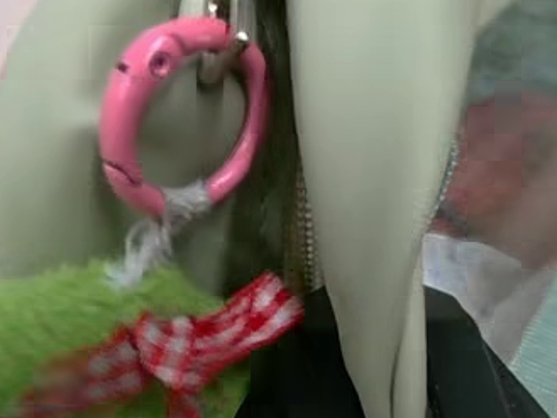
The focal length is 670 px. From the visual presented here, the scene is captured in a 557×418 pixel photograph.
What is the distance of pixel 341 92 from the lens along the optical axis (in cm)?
6.3

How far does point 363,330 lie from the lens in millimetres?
62

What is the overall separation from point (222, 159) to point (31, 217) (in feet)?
0.076

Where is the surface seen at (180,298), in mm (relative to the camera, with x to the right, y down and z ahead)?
(-10, 10, 72)

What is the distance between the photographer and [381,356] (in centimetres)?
6.1

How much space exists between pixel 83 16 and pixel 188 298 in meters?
0.037

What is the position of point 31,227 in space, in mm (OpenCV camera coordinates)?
(-29, 2, 79)

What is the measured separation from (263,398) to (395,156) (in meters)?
0.026

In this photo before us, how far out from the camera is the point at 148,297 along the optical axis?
7.1cm

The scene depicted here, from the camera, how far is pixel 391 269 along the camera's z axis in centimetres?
6.0

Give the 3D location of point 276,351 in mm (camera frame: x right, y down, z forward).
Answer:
(0, 15, 68)

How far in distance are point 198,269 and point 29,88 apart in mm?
29

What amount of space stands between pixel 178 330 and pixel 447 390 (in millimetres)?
28

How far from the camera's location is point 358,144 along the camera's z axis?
0.203 feet

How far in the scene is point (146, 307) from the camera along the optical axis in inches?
2.76

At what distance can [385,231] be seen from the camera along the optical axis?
0.061 metres

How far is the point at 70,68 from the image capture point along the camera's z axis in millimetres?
80

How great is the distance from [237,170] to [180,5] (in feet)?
0.075
